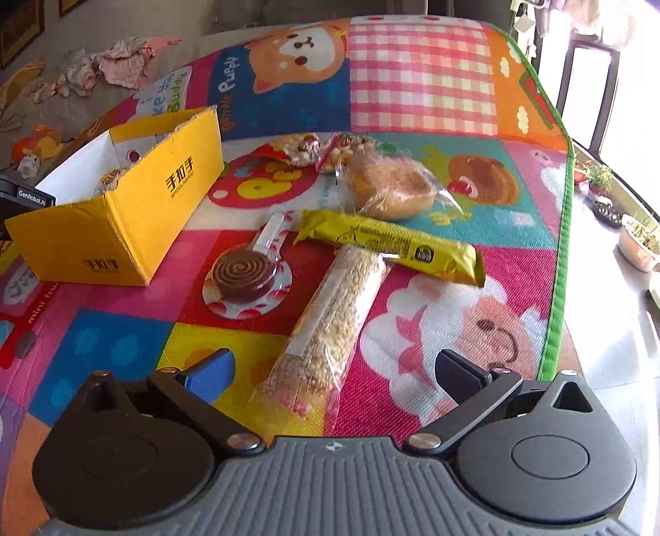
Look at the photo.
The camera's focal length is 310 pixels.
| the spot at (568,392) z-depth | 72 mm |
| Euclidean the spot at (359,518)–the spot at (73,328) | 236 mm |
| depth of the spot at (245,343) | 168 mm |
| line length the spot at (245,343) to the spot at (244,284) | 37 mm |
| Distance (the spot at (439,189), the spot at (342,494)) | 233 mm |
| range to the spot at (342,494) | 43 mm |
| the spot at (244,284) depth value | 182 mm |
